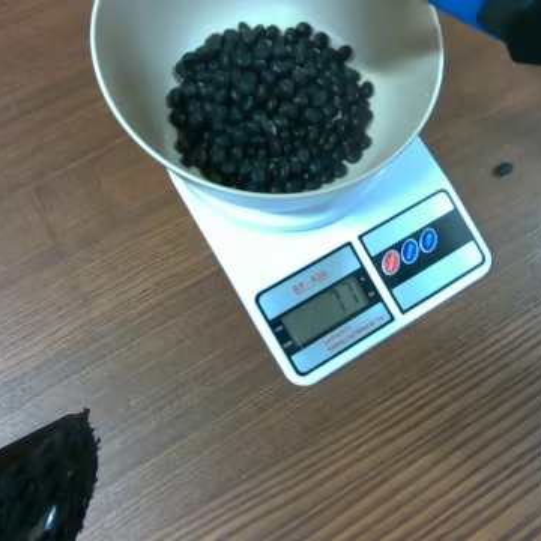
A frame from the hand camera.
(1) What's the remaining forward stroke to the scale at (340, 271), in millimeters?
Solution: The scale at (340, 271): 195 mm.
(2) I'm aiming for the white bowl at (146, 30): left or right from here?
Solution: It's left for the white bowl at (146, 30).
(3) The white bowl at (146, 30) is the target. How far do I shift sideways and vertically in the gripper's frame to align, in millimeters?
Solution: Shift 99 mm left and 74 mm up.
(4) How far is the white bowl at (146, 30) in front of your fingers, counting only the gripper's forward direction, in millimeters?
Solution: 217 mm or so.
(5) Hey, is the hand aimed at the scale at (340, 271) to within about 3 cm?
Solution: no
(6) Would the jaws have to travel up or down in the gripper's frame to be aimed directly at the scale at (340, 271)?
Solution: It's down in the gripper's frame.
